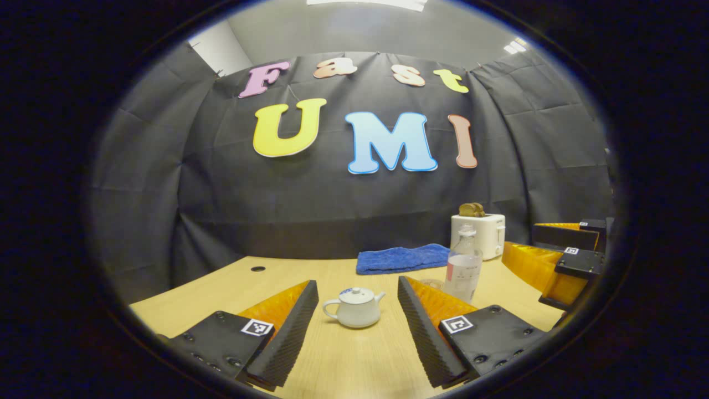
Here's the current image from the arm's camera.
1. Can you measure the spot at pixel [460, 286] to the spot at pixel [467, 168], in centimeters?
71 centimeters.
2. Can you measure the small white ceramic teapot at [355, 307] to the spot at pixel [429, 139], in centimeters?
78 centimeters.
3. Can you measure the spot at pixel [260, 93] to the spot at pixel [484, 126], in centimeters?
127 centimeters.
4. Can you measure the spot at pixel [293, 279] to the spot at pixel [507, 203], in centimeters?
112 centimeters.
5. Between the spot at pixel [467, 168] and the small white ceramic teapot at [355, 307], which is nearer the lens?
The small white ceramic teapot at [355, 307].
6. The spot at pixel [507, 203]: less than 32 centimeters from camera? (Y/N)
N.
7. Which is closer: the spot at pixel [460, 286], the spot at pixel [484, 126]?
The spot at pixel [460, 286].
